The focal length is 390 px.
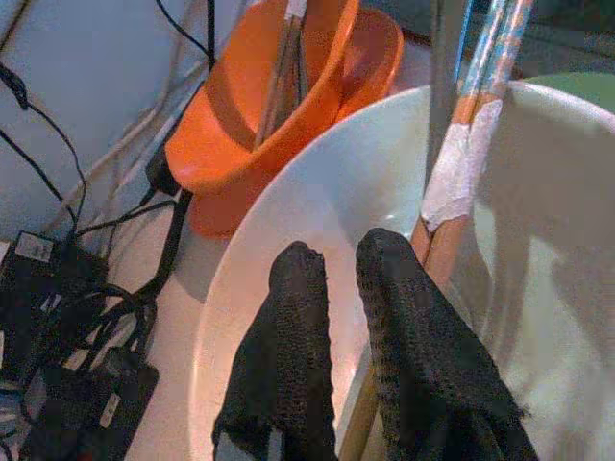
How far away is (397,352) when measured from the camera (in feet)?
0.212

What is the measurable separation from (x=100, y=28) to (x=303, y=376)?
43.7cm

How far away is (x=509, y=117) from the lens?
0.361ft

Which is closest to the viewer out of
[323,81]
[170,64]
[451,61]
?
[451,61]

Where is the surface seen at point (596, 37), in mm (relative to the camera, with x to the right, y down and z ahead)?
(133, -90, 179)

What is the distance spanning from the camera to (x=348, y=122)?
5.78 inches

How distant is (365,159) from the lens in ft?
0.495

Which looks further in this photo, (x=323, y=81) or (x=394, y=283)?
(x=323, y=81)

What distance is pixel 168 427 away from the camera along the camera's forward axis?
0.930 feet

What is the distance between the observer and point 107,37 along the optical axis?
1.258ft

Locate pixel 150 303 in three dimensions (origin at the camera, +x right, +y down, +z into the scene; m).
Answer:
(-0.151, 0.068, 0.361)

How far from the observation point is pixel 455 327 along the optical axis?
0.067 metres

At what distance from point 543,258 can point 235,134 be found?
266 millimetres

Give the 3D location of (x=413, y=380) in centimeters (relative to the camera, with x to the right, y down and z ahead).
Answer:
(1.6, 2.4, 6.0)

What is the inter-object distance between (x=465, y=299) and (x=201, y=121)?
10.62 inches

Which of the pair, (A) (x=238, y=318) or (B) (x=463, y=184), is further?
(A) (x=238, y=318)

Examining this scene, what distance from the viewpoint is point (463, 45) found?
11.4 cm

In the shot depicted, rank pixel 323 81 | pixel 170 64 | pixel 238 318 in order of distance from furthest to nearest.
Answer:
pixel 170 64 → pixel 323 81 → pixel 238 318

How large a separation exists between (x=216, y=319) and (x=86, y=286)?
35.2 centimetres

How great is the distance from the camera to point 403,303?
2.72 inches

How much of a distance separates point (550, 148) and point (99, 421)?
0.351 metres

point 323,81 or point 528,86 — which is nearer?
point 528,86

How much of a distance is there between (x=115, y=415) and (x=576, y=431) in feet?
1.041
